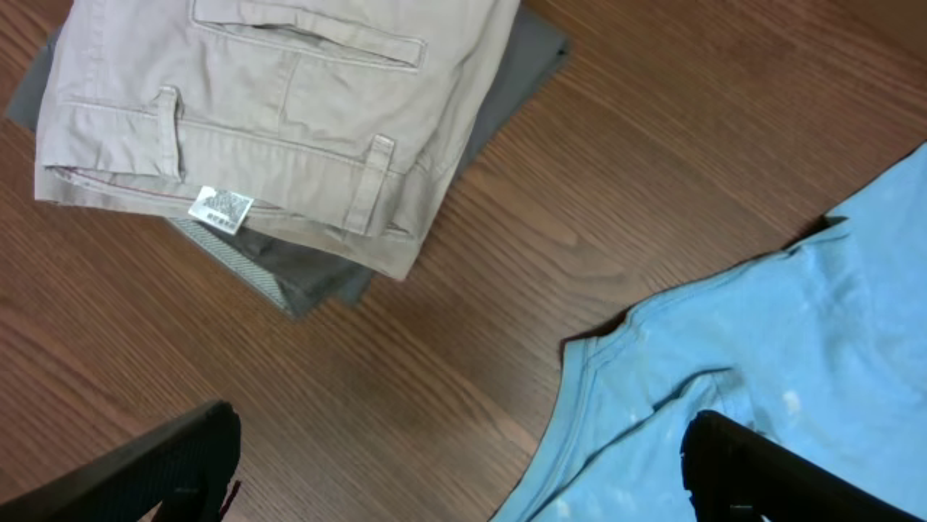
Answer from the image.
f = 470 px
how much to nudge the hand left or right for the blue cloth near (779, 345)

right 20.7 cm

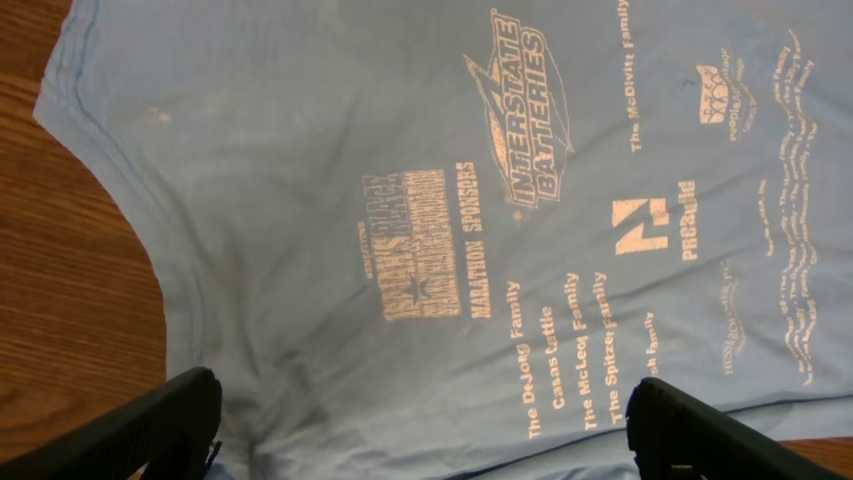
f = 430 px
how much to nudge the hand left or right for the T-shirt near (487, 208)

right 3.6 cm

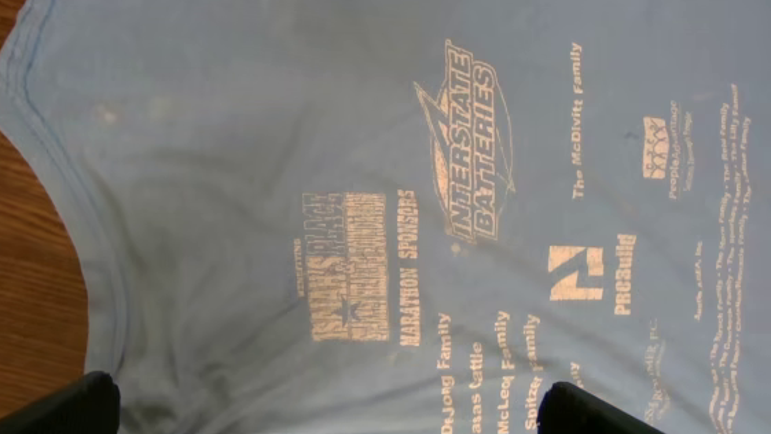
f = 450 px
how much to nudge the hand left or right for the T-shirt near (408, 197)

right 4.5 cm

